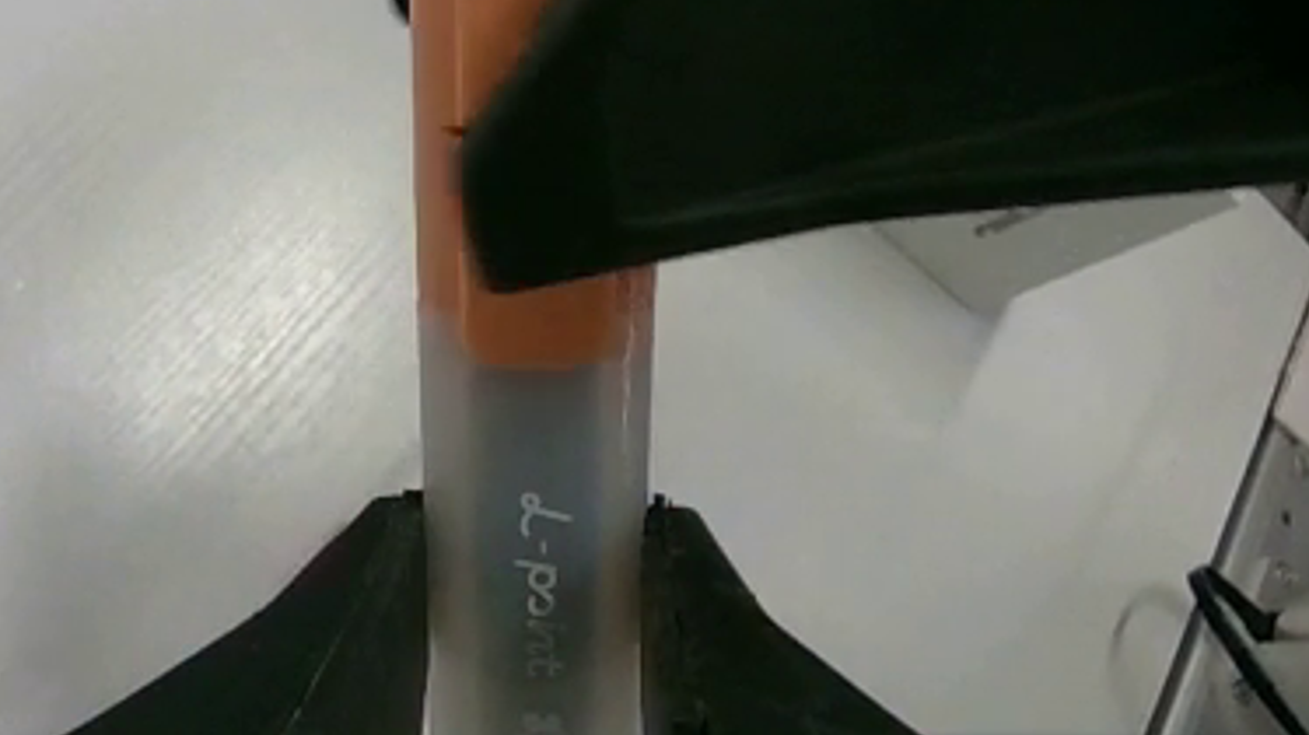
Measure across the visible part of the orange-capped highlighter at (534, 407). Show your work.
True size ≈ 2.2 cm
Edge pixels: (425, 410), (645, 404)
Apparent size = √((645 - 425)² + (410 - 404)²) = 220 px
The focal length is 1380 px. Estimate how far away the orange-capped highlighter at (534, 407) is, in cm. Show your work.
Depth = focal length × true size / apparent size = 1380 × 2.2 / 220 = 13.8 cm
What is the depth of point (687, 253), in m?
0.104
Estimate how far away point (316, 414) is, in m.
0.417
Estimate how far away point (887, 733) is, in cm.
8.5
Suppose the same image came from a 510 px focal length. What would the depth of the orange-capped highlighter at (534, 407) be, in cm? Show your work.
Depth = focal length × true size / apparent size = 510 × 2.2 / 220 = 5.1 cm
